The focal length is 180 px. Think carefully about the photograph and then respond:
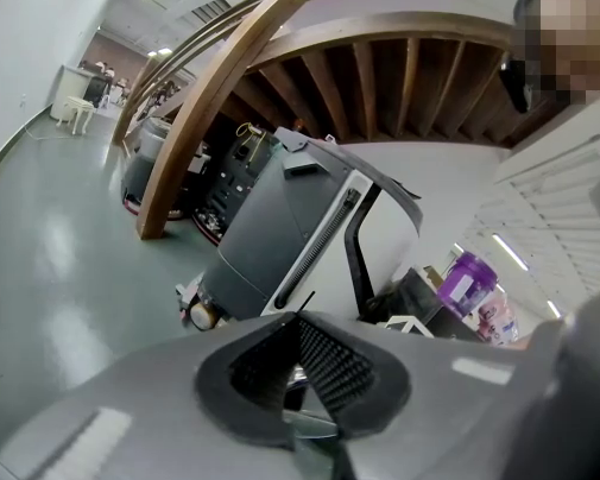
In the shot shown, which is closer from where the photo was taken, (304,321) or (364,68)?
(304,321)

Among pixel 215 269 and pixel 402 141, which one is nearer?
pixel 215 269

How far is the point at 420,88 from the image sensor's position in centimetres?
86.6

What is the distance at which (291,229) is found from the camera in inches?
24.07

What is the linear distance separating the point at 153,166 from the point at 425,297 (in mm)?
1515

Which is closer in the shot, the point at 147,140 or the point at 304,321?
the point at 304,321

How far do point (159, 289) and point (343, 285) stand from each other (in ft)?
3.108

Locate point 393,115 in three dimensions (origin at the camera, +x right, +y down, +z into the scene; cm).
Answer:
(79.1, -100.8, 118.7)

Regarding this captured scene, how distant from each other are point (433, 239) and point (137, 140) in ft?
8.863

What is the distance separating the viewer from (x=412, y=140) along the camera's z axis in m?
1.476

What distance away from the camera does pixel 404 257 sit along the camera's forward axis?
2.101 ft

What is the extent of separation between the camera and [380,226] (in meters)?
0.567

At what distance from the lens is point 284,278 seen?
0.641m

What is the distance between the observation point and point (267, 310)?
0.679m

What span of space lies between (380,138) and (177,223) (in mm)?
2103

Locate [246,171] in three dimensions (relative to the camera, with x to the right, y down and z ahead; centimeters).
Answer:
(-42.0, -53.8, 130.7)

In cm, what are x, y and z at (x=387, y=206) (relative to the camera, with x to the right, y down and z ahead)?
(28.8, -10.7, 54.8)

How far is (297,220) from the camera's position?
1.975 feet

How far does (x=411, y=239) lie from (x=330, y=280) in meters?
0.331

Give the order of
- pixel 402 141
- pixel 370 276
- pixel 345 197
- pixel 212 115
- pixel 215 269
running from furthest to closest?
pixel 402 141 > pixel 212 115 > pixel 215 269 > pixel 370 276 > pixel 345 197

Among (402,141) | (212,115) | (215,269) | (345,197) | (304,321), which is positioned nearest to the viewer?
(304,321)

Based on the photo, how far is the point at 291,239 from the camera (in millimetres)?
616

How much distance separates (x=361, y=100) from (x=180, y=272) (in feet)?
5.600
